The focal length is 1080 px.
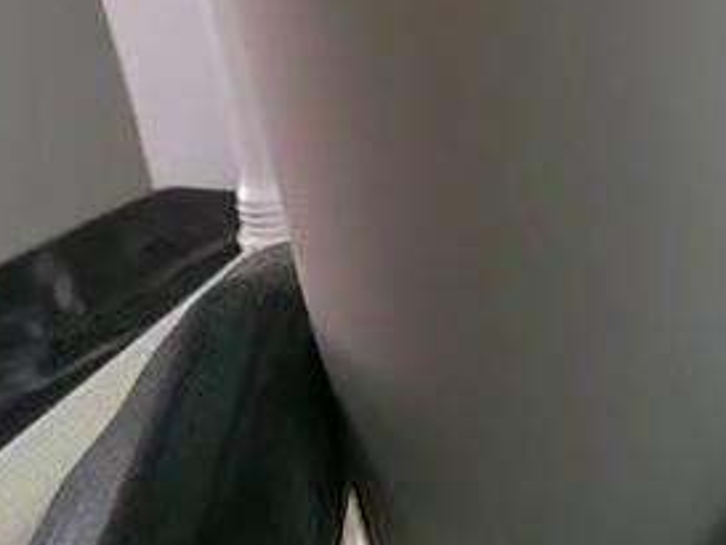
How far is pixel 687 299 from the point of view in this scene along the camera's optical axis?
0.201ft

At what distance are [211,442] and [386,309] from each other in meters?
0.013

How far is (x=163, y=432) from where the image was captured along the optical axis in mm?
68

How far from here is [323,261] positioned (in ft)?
0.229

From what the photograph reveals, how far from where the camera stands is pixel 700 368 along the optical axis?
0.209ft

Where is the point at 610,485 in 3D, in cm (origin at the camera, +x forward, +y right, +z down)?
(6.7, 1.5, 1.3)

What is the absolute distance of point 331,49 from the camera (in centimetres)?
6.0

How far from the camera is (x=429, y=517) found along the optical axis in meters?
0.075

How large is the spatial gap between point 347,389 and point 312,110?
2.0cm

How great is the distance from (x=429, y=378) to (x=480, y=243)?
0.42 inches

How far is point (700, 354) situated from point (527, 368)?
1.0 centimetres

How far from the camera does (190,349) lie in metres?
0.075

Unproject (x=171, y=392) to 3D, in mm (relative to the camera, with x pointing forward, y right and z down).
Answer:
(71, -12, 7)

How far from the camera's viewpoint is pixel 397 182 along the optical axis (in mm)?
62

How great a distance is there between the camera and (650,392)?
0.064 meters

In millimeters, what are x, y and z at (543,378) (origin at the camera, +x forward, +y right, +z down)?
(64, 11, 6)
